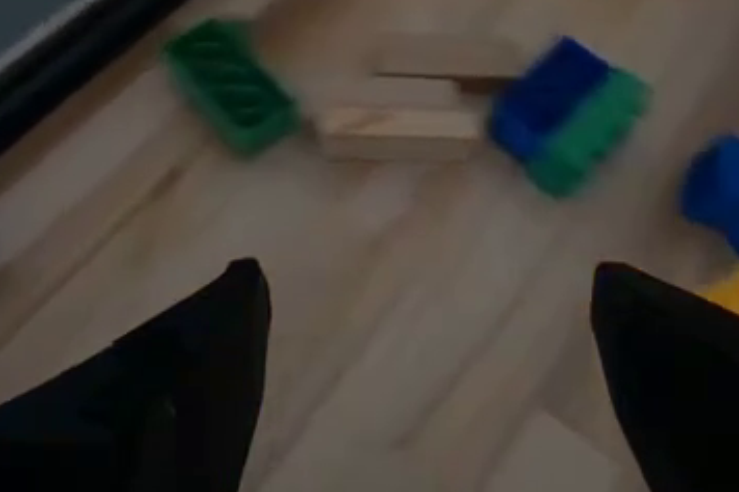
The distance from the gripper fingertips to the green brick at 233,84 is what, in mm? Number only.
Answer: 219
